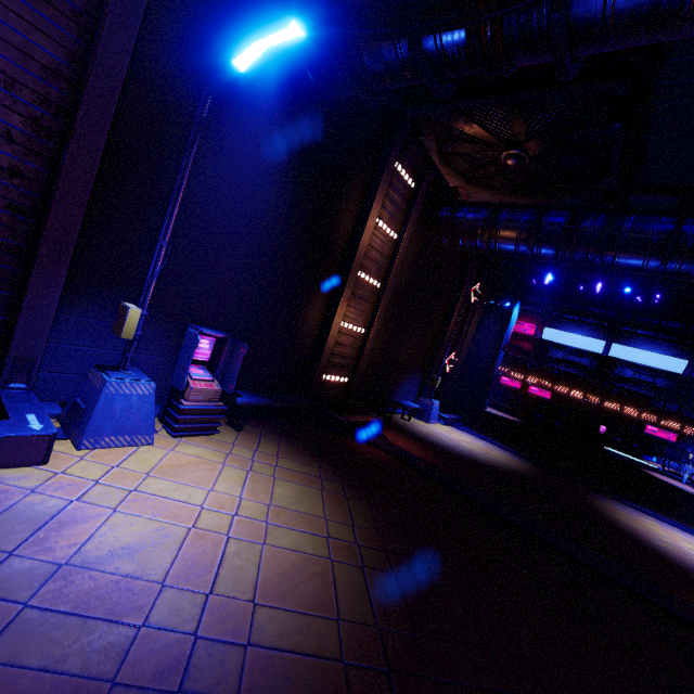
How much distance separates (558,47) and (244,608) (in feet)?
24.5

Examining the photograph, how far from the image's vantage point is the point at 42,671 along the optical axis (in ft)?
7.70

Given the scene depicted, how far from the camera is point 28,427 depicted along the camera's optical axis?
4.26 meters

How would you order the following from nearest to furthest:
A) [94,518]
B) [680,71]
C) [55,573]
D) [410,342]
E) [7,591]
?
1. [7,591]
2. [55,573]
3. [94,518]
4. [680,71]
5. [410,342]

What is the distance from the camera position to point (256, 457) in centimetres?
657

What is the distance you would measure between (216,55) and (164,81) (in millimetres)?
1163

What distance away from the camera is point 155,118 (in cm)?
576

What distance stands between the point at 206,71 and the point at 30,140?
3121 millimetres

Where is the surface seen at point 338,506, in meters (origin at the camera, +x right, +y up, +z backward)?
(-0.14, -2.67, -5.79)

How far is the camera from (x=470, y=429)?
1714 cm

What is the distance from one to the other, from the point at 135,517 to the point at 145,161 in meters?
5.49

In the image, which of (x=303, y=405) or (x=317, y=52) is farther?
(x=303, y=405)

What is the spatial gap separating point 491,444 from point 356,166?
13.0m

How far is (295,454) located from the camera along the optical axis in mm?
7285

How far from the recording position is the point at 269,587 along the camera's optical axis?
3682 mm

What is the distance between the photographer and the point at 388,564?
474 cm

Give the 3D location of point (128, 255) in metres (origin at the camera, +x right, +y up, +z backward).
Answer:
(-3.80, 1.59, -6.04)

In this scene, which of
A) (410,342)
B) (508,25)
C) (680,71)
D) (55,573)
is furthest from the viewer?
(410,342)

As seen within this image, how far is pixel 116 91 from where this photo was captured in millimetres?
4969

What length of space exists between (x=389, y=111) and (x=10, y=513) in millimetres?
11581

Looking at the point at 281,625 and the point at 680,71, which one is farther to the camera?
the point at 680,71

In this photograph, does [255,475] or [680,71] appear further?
[680,71]

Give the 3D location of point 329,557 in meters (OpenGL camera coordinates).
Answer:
(-0.23, -2.71, -4.46)
